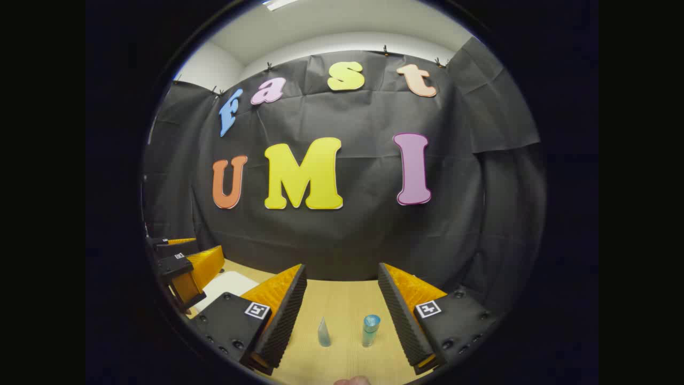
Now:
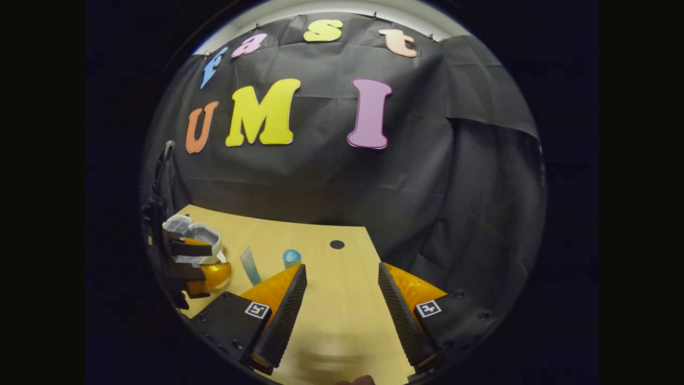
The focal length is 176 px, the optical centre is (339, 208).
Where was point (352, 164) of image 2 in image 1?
[405, 219]
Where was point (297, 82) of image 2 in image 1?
[337, 142]
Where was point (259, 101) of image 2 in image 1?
[299, 163]
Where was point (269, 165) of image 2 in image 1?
[320, 227]
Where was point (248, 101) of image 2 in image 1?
[286, 161]
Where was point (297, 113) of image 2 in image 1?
[343, 175]
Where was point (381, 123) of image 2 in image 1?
[424, 177]
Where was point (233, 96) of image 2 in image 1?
[265, 153]
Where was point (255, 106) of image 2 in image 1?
[295, 168]
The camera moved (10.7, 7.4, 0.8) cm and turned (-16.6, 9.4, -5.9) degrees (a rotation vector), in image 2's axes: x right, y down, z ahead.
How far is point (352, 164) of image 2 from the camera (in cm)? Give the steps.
In image 1: (405, 219)
Lens distortion: too large to triangulate
Estimated depth ≈ 69.5 cm
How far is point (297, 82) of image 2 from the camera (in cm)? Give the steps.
In image 1: (337, 142)
Lens distortion: too large to triangulate
Estimated depth ≈ 53.2 cm
